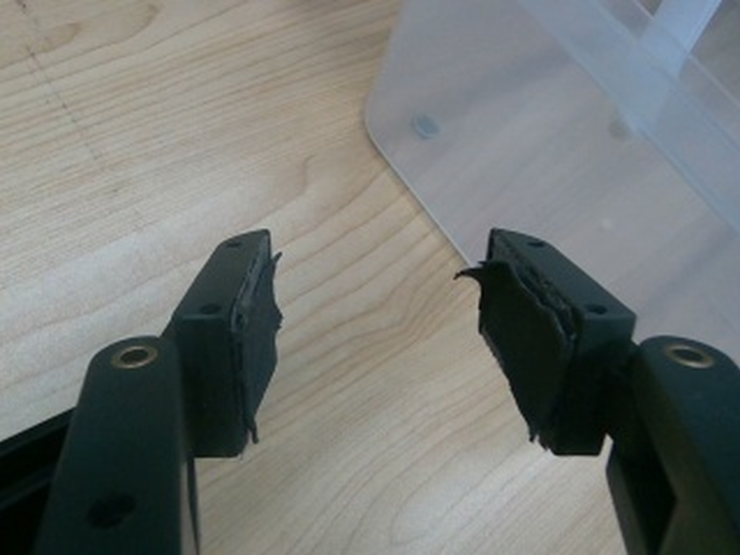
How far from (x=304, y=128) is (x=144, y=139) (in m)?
0.063

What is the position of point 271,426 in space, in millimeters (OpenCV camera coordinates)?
(-31, 47, 158)

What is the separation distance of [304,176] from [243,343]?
5.09 inches

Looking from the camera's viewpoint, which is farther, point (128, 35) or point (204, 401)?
point (128, 35)

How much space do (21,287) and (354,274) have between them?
110 millimetres

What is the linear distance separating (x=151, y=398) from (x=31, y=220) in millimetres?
133

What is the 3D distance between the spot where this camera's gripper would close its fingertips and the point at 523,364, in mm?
33

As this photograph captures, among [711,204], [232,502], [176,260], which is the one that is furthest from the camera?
[176,260]

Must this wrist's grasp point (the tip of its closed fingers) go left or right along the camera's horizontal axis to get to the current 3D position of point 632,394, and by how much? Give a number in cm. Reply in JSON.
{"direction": "right", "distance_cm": 3.5}

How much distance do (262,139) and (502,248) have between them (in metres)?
0.128

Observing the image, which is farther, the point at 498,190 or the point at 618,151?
the point at 498,190

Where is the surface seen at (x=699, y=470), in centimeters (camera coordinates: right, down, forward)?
(3.6, 2.1, 5.6)

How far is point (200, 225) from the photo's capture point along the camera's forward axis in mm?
177

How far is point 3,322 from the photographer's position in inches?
5.75

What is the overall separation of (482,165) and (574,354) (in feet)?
0.339

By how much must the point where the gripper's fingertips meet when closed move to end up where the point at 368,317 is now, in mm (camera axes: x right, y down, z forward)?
(-4, 13, 70)

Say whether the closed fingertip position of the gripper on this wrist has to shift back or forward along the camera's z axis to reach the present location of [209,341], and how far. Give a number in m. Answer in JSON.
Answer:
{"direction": "back", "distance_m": 0.036}

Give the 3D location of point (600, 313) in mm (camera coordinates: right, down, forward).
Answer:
(36, 6, 81)

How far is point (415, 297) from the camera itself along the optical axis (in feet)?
0.626

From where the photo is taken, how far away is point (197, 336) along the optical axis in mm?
76

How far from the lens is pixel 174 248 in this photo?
0.561 feet

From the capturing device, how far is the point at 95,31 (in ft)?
0.646

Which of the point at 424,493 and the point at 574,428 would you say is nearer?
the point at 574,428

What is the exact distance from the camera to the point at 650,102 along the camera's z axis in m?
0.116

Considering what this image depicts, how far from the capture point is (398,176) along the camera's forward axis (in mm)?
211

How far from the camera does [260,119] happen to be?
203mm

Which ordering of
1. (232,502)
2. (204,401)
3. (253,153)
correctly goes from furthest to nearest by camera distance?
(253,153), (232,502), (204,401)
